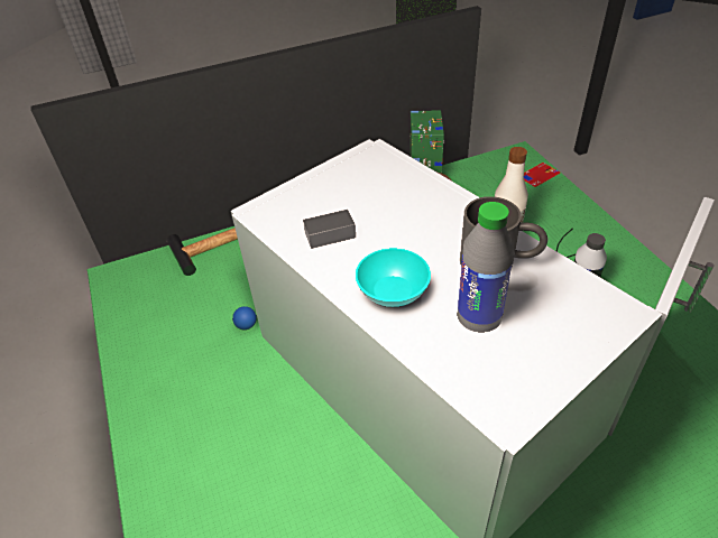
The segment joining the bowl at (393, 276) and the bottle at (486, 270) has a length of 6.6 inches.
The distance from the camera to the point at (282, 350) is 41.3 inches.
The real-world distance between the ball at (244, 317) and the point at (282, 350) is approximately 3.8 inches.
